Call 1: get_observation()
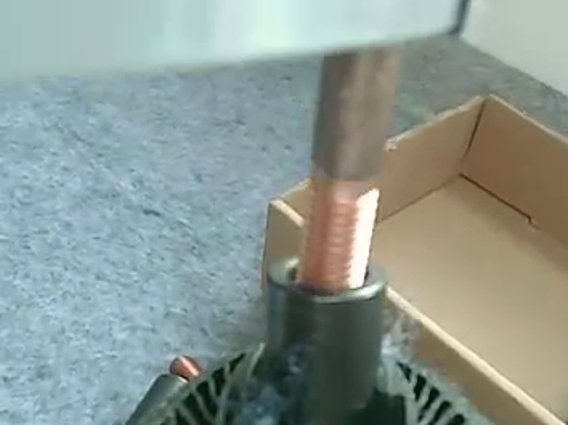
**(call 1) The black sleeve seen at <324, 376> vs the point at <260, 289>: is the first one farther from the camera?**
no

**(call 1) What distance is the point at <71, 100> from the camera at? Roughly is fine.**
418 mm

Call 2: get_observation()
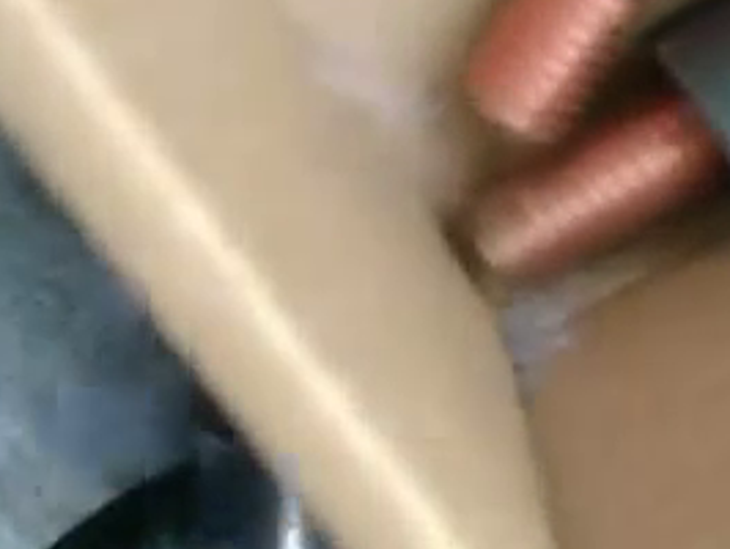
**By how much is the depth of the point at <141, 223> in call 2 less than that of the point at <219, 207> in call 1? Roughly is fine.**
313 mm

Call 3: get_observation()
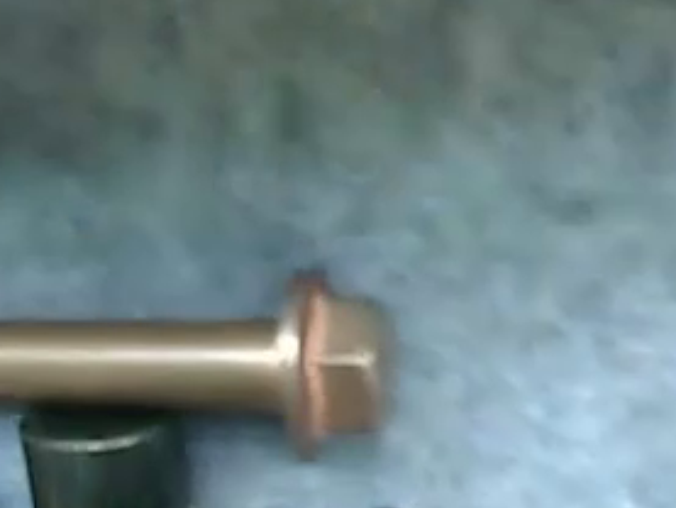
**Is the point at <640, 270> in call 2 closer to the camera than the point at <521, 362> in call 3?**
yes

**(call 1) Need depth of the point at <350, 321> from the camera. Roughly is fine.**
100 mm

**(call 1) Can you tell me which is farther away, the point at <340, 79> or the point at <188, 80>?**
the point at <188, 80>

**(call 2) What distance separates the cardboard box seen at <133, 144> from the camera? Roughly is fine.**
46 mm

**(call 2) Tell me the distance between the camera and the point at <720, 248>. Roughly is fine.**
97 mm

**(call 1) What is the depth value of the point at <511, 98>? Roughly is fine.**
478 mm

